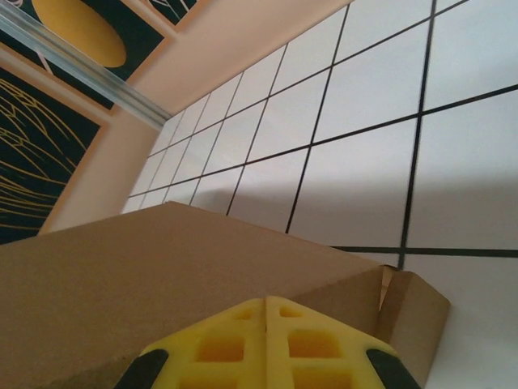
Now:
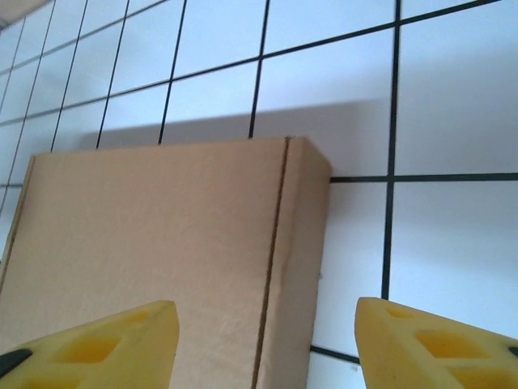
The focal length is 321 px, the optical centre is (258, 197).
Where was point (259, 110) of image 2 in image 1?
[418, 167]
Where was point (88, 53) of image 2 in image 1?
[231, 129]
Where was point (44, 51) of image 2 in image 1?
[195, 131]
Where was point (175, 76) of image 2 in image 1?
[315, 141]
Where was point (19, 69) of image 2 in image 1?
[174, 146]
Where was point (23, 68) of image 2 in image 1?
[177, 145]
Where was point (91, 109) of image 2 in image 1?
[227, 174]
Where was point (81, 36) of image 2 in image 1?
[227, 116]
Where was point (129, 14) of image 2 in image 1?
[272, 94]
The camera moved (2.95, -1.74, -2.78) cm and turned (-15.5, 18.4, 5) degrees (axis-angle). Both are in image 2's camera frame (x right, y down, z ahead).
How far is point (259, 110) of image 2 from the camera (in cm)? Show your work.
In image 1: (418, 167)
Lens distortion: small
With the camera's turn undone = (418, 167) rotated by (15.5, -18.4, -5) degrees = (303, 73)
Disparity in x = 303 - 259 = 44 px
Pixels from centre = 303 - 258 = 45 px
Depth = (focal length × move right - pixels from centre × move ahead) / disparity = (321 × 2.95 - 45 × (-2.78)) / 44 = (946.95 - (-125.1)) / 44 = 1072.05 / 44 = 24.4 cm
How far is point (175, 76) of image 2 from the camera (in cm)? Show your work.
In image 1: (315, 141)
Lens distortion: small
With the camera's turn undone = (315, 141) rotated by (15.5, -18.4, -5) degrees = (201, 44)
Disparity in y = 44 - 76 = -32 px
Pixels from centre = 44 - 197 = -153 px
Depth = (focal length × move down - pixels from centre × move ahead) / disparity = (321 × (-1.74) - (-153) × (-2.78)) / (-32) = (-558.54 - 425.34) / (-32) = -983.88 / (-32) = 30.7 cm
